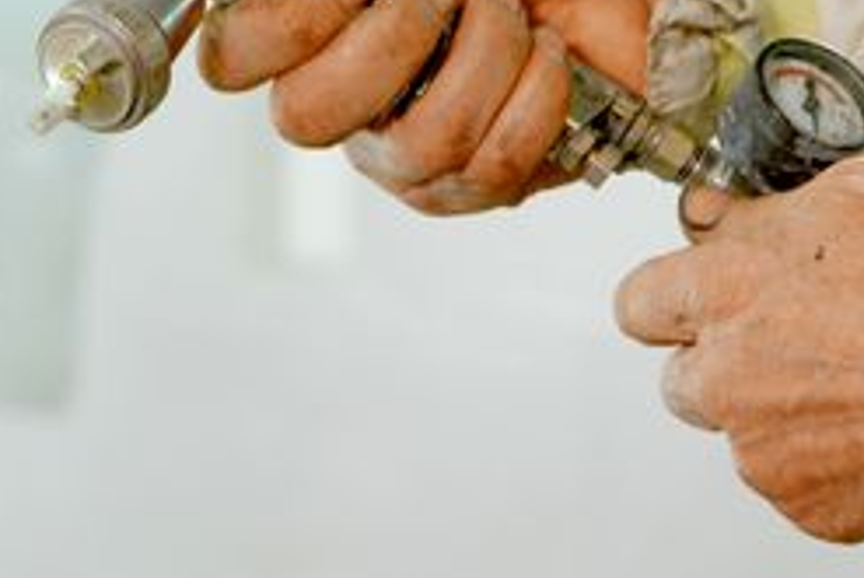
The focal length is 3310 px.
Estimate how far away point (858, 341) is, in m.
0.867
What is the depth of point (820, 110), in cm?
89.4
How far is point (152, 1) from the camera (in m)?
0.887
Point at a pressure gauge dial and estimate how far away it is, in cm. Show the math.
Position in the image: (795, 117)
Endpoints: (729, 162), (862, 75)
Size in the image = √((862 − 729)² + (162 − 75)²) = 159 px
Physical size ≈ 4.3 cm
Depth = focal length × physical size ÷ size in the image = 3310 × 4.3 ÷ 159 = 89.5 cm
